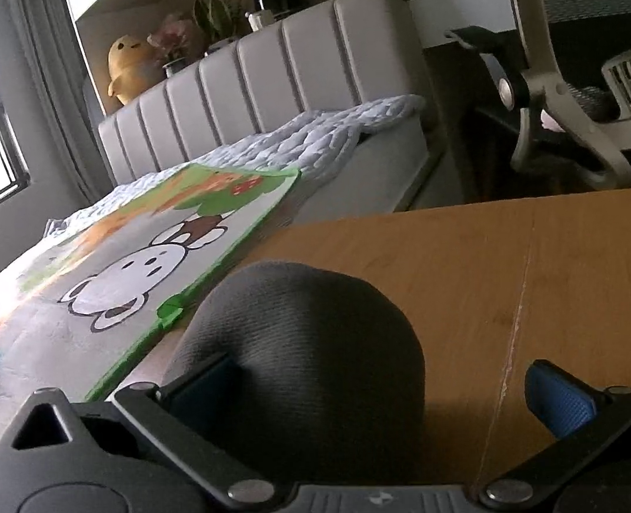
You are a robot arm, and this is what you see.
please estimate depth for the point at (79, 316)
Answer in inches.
17.3 inches
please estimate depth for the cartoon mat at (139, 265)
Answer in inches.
20.8 inches
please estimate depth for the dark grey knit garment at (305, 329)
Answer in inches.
5.0 inches
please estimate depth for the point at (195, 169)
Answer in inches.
40.1 inches
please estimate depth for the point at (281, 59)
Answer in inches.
49.4 inches
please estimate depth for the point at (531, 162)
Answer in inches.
29.4 inches
